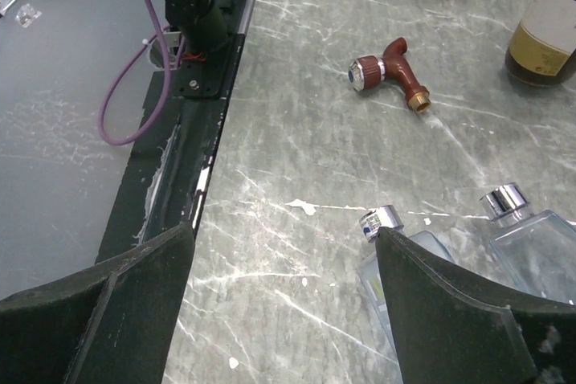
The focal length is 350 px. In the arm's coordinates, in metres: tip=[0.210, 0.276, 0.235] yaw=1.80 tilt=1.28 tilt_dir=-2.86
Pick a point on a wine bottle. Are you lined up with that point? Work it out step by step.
Wine bottle: at (565, 26)
Spot straight below the gripper: (331, 296)
Gap right in the picture: about 0.228 m
Gap up in the picture: about 0.217 m
Picture right, in the arm's axes = (cos(yaw), sin(yaw)) = (cos(1.80), sin(1.80)) = (-0.227, 0.974)
Picture up, in the arm's axes = (-sin(yaw), cos(yaw)) = (-0.974, -0.227)
Move = gap right * picture right + gap up * picture up = 0.228 * (-0.227, 0.974) + 0.217 * (-0.974, -0.227) = (-0.263, 0.173) m
New position = tip + move = (0.210, 0.276) + (-0.263, 0.173) = (-0.053, 0.449) m
Length of the move = sqrt((-0.263)^2 + 0.173^2) = 0.315 m
Lined up (within 0.02 m)? 0.315 >= 0.02, so no
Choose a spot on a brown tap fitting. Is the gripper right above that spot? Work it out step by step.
Brown tap fitting: at (371, 68)
Spot straight below the gripper: (331, 296)
Gap right in the picture: about 0.061 m
Gap up in the picture: about 0.252 m
Picture right, in the arm's axes = (cos(yaw), sin(yaw)) = (cos(1.80), sin(1.80)) = (-0.227, 0.974)
Picture up, in the arm's axes = (-sin(yaw), cos(yaw)) = (-0.974, -0.227)
Move = gap right * picture right + gap up * picture up = 0.061 * (-0.227, 0.974) + 0.252 * (-0.974, -0.227) = (-0.259, 0.002) m
New position = tip + move = (0.210, 0.276) + (-0.259, 0.002) = (-0.049, 0.278) m
Length of the move = sqrt((-0.259)^2 + 0.002^2) = 0.259 m
Lined up (within 0.02 m)? 0.259 >= 0.02, so no
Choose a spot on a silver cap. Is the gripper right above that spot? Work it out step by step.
Silver cap: at (506, 198)
Spot straight below the gripper: (331, 296)
Gap right in the picture: about 0.156 m
Gap up in the picture: about 0.067 m
Picture right, in the arm's axes = (cos(yaw), sin(yaw)) = (cos(1.80), sin(1.80)) = (-0.227, 0.974)
Picture up, in the arm's axes = (-sin(yaw), cos(yaw)) = (-0.974, -0.227)
Move = gap right * picture right + gap up * picture up = 0.156 * (-0.227, 0.974) + 0.067 * (-0.974, -0.227) = (-0.101, 0.137) m
New position = tip + move = (0.210, 0.276) + (-0.101, 0.137) = (0.109, 0.413) m
Length of the move = sqrt((-0.101)^2 + 0.137^2) = 0.170 m
Lined up (within 0.02 m)? 0.170 >= 0.02, so no
